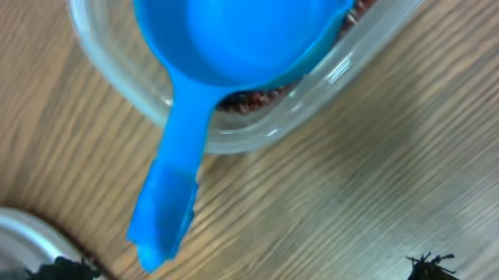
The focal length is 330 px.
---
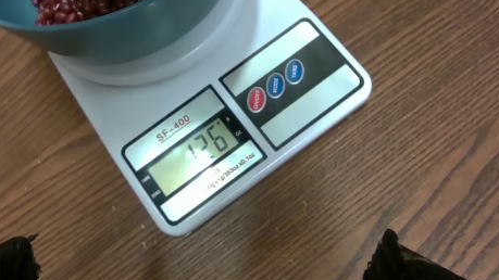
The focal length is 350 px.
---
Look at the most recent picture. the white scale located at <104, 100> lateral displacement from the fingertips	left: 0.065 metres
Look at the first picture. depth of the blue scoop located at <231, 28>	0.170 metres
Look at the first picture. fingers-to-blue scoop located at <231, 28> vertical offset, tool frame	up: 0.062 metres
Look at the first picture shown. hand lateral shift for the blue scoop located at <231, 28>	left: 0.010 metres
